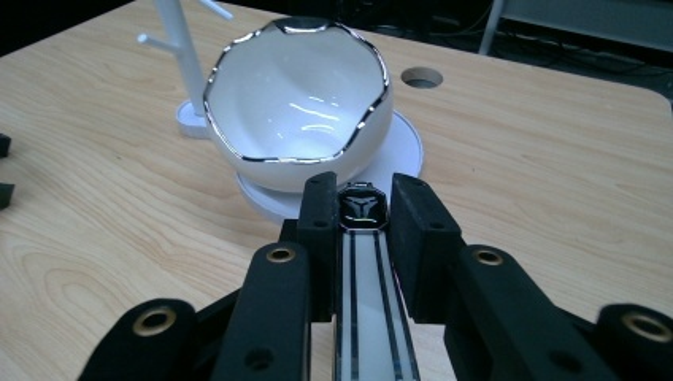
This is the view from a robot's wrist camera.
Which has the lower depth value, the white bowl near x=297, y=111 or the watch near x=362, y=208?
the watch
The spot at pixel x=586, y=151 is how far from the camera?
317 millimeters
If I drew a straight line from the spot at pixel x=434, y=164 to the watch near x=362, y=208, how long would it be?
211 millimeters
